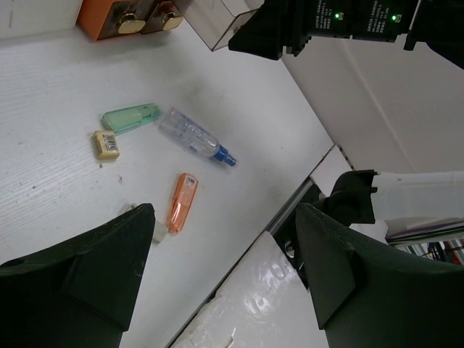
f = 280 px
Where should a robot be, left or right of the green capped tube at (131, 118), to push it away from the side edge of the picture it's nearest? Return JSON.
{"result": "left"}
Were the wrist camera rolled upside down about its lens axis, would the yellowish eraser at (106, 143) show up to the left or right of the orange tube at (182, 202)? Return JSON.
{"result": "right"}
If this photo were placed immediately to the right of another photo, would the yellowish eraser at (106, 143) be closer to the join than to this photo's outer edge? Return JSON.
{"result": "yes"}
